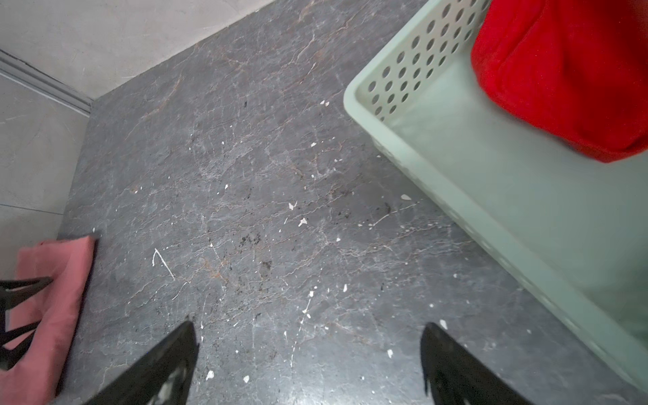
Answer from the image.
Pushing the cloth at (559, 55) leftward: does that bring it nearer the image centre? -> yes
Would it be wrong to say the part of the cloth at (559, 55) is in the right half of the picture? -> no
